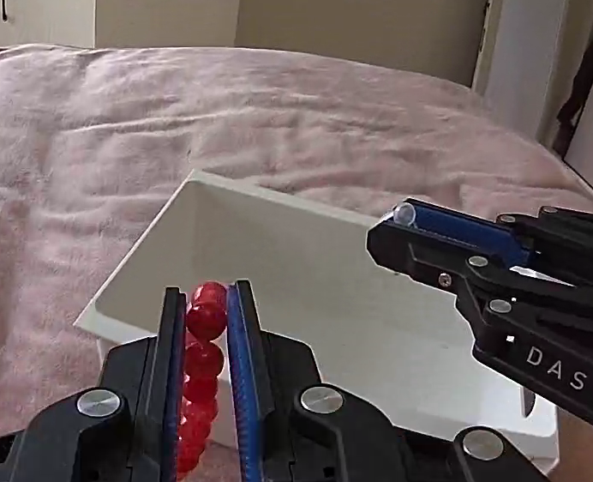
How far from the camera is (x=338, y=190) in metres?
0.588

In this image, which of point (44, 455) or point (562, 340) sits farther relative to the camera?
point (562, 340)

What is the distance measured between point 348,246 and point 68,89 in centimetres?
48.8

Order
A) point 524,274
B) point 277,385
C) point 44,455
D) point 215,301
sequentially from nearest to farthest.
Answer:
point 44,455 < point 277,385 < point 215,301 < point 524,274

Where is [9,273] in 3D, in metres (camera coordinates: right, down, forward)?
(-0.237, 0.033, 0.395)

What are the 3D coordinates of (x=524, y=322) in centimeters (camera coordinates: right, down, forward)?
(6.6, 2.5, 14.2)

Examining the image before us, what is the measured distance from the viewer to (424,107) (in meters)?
0.807

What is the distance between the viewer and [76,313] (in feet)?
1.252

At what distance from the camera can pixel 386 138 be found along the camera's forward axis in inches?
27.38

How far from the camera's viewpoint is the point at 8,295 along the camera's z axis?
0.379 m

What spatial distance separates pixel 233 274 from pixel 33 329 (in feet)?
0.569

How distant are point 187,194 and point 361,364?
7.63 inches

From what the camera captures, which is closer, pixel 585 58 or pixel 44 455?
pixel 44 455

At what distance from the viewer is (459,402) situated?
402 mm

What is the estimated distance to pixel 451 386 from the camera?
1.360 feet

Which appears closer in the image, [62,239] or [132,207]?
[62,239]

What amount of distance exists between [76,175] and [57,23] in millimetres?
1225

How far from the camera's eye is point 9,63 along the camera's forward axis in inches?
27.18

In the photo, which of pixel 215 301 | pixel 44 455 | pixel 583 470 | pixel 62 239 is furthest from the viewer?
pixel 62 239

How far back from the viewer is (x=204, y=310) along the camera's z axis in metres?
0.128

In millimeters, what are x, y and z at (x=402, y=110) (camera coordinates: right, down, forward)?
(168, -196, 787)

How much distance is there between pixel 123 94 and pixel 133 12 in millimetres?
693

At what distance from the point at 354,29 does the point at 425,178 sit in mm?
995
